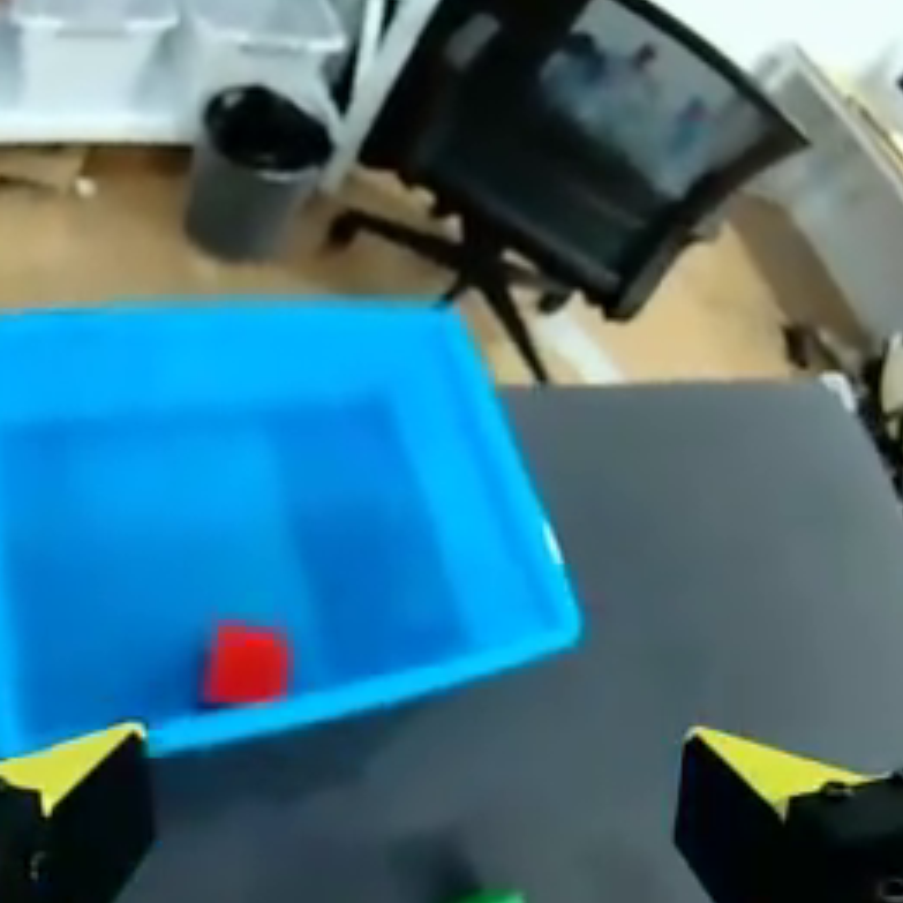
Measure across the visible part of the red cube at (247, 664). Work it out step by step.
Actual size ≈ 3.4 cm
Opposite edges: (205, 664), (292, 664)
Size in the image = 292 - 205 = 87 px
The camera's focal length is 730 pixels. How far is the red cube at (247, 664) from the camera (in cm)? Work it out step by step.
Distance from the camera = focal length * actual size / size in the image = 730 * 3.4 / 87 = 28.5 cm
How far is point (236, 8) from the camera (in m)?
1.21
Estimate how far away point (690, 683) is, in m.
0.40
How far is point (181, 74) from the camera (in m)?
1.19
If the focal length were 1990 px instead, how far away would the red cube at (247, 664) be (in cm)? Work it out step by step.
Distance from the camera = focal length * actual size / size in the image = 1990 * 3.4 / 87 = 77.8 cm
